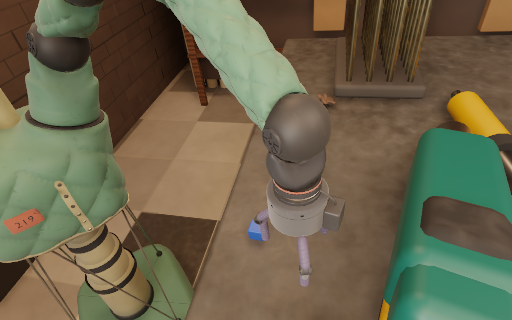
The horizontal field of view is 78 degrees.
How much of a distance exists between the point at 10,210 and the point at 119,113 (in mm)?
1999

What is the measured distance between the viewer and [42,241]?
75.4 cm

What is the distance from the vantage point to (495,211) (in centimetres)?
42.9

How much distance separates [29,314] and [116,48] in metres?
1.862

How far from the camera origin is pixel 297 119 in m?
0.317

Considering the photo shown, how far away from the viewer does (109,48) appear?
2.365 m

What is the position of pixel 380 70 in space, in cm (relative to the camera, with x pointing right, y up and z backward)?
(45.2, 32.5, -114.0)

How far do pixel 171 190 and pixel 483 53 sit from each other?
70.50 inches

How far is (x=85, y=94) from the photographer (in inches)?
28.37

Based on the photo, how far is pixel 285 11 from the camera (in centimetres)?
231.8

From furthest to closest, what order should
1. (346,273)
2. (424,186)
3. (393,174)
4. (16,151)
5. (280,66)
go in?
1. (393,174)
2. (16,151)
3. (346,273)
4. (424,186)
5. (280,66)

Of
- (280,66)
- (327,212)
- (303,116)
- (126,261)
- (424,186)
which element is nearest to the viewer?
(303,116)

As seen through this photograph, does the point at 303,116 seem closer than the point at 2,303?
Yes

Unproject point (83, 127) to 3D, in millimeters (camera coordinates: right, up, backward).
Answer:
(-401, 76, -730)

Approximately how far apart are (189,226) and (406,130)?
1302mm

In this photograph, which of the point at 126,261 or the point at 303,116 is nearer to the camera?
the point at 303,116

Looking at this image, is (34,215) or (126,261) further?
(126,261)

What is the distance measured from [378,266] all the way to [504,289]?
11.19 inches

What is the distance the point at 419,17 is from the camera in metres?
0.976

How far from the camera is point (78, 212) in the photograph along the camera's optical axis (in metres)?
0.757

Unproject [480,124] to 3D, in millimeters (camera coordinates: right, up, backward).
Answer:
(593, 94, -829)

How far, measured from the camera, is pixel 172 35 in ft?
10.764

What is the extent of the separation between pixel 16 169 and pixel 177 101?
2.400 metres
